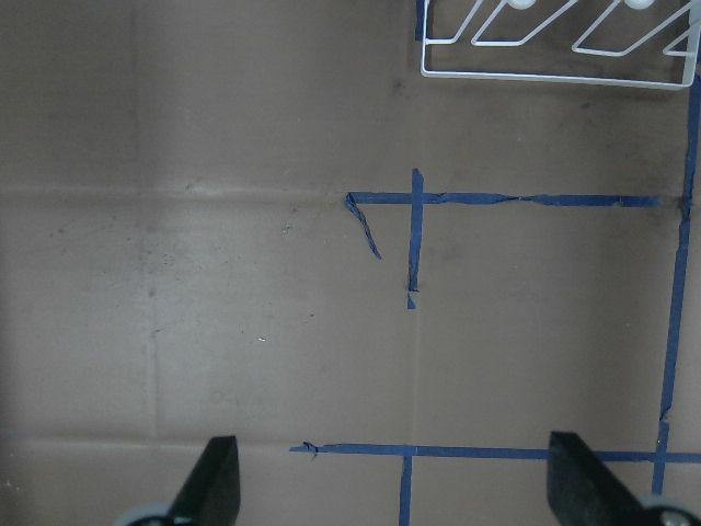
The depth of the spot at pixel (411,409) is 48.3 centimetres.
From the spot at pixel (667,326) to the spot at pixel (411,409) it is 24.7 centimetres.
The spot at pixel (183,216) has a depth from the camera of 46.7 centimetres.
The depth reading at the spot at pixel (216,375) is 48.6 centimetres.
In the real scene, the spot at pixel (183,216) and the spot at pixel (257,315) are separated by 11.3 centimetres, point to point.
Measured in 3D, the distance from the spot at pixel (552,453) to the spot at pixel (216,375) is 39.5 centimetres.
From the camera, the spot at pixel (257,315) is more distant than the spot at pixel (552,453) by 33.5 centimetres.
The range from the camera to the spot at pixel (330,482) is 49.6 centimetres.
